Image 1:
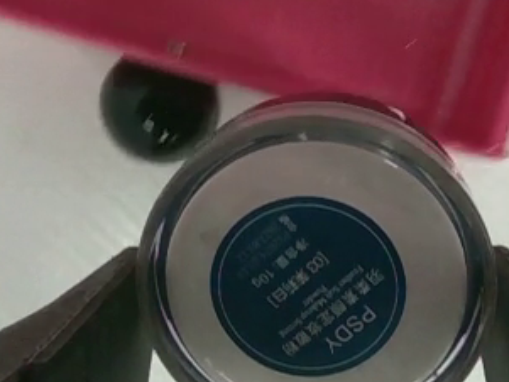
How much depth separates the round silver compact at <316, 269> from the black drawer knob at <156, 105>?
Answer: Something like 5.3 centimetres.
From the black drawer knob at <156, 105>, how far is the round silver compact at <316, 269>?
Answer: I'd say 7.1 centimetres.
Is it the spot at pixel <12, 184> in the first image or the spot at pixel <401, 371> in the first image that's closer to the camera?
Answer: Going with the spot at pixel <401, 371> in the first image.
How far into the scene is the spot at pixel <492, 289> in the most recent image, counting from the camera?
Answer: I'd say 12.3 centimetres.
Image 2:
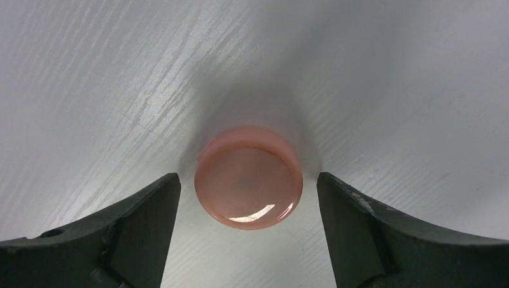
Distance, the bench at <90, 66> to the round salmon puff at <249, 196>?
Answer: Close to 10.2 centimetres.
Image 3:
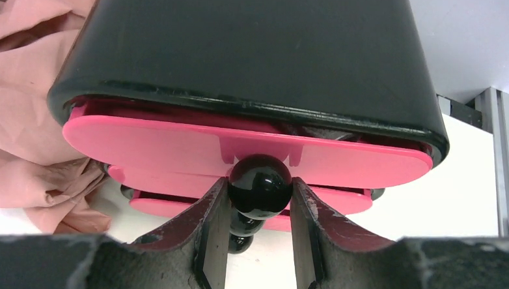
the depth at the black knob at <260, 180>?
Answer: 12.4 centimetres from the camera.
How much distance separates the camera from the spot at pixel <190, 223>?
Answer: The camera is 8.6 centimetres from the spot at pixel <190, 223>.
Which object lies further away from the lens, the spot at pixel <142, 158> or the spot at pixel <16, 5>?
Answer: Farther: the spot at pixel <16, 5>
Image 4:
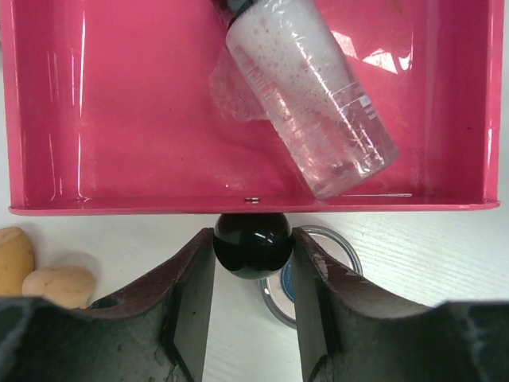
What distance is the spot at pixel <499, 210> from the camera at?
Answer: Around 24.0 centimetres.
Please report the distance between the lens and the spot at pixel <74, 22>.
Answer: The depth is 14.4 centimetres.
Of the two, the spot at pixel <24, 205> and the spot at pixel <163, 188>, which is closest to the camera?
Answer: The closer one is the spot at pixel <24, 205>.
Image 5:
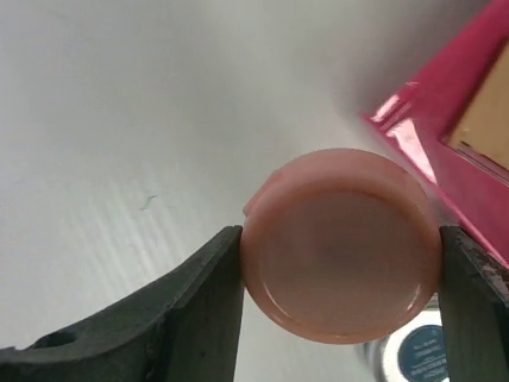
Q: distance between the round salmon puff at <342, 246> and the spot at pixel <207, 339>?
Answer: Estimated: 4.2 centimetres.
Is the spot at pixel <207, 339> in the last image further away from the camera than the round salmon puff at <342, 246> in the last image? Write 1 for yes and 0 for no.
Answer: 0
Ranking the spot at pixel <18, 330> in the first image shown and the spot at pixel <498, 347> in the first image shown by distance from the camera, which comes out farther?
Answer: I'd go with the spot at pixel <498, 347> in the first image shown.
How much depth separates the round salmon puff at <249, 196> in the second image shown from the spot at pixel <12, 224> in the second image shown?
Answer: Depth difference is 3.6 centimetres.
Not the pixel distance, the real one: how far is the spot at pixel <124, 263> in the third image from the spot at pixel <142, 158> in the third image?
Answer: Just about 11.3 centimetres.
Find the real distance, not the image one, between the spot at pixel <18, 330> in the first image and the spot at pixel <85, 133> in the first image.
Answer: Just about 12.1 centimetres.
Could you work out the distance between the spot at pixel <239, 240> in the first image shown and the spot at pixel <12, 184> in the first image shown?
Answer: Approximately 11.6 centimetres.
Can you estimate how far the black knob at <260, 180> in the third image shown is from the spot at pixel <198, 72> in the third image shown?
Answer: Best guess: 5.2 centimetres.
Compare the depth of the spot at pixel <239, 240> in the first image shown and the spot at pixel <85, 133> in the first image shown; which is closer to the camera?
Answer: Going with the spot at pixel <239, 240> in the first image shown.
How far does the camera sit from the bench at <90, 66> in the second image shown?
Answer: 13.6 centimetres or so.
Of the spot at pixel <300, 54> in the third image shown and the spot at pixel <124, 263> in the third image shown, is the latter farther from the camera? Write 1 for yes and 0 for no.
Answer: 0
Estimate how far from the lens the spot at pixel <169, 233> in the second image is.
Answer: I'd say 12.9 centimetres.
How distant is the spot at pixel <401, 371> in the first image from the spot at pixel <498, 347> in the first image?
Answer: It's about 1.7 centimetres.
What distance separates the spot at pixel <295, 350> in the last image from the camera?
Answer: Maybe 28.9 centimetres.
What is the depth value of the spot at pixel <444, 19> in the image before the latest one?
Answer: About 13.7 centimetres from the camera.
